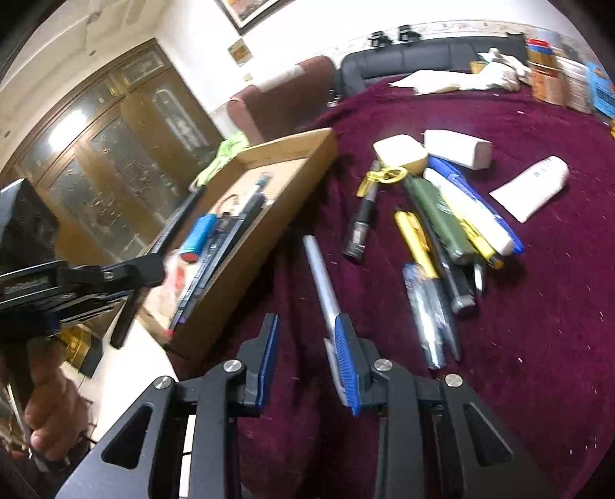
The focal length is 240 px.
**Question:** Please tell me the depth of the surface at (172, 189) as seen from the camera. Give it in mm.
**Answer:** 2649 millimeters

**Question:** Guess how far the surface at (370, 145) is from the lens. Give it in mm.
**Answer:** 294 millimeters

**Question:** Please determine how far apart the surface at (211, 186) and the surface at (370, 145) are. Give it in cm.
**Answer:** 26.0 centimeters

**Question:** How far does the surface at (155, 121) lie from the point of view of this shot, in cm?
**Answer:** 218.1 centimeters

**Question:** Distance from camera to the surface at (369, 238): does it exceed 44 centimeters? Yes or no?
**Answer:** No

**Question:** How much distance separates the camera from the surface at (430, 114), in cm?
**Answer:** 29.6 centimeters

